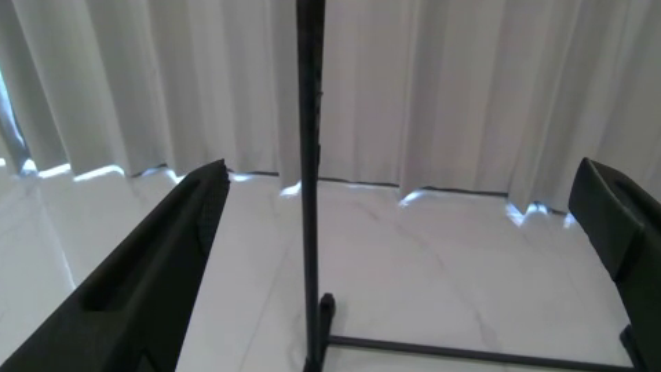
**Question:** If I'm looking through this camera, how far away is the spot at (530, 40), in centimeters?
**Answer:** approx. 118.1 centimeters

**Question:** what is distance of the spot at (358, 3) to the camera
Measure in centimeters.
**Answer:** approx. 117.8 centimeters

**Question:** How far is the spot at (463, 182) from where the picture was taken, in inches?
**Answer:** approx. 57.5 inches

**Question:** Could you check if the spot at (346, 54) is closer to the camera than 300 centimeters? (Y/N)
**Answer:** Y

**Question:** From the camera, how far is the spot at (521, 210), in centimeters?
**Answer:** approx. 138.9 centimeters

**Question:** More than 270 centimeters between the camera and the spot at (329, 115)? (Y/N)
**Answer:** N

